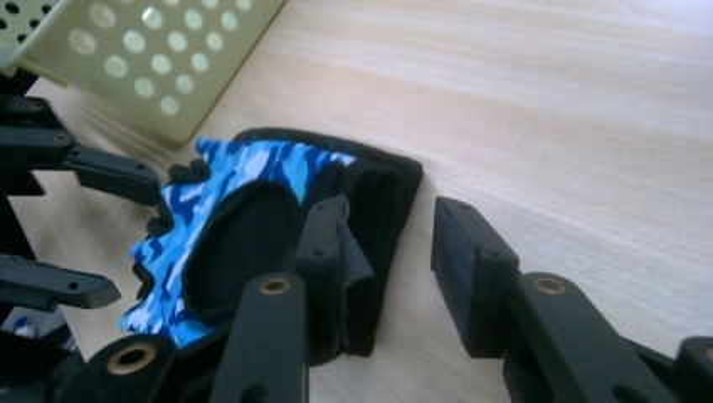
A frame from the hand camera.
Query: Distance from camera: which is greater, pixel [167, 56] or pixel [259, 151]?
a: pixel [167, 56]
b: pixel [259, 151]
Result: a
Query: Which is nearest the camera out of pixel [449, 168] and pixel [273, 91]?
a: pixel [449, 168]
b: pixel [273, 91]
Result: a
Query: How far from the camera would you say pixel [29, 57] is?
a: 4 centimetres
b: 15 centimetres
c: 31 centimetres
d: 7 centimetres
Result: b
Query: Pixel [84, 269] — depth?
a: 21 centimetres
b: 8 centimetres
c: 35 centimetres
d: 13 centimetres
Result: a
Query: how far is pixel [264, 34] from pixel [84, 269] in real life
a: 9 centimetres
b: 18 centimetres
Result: b
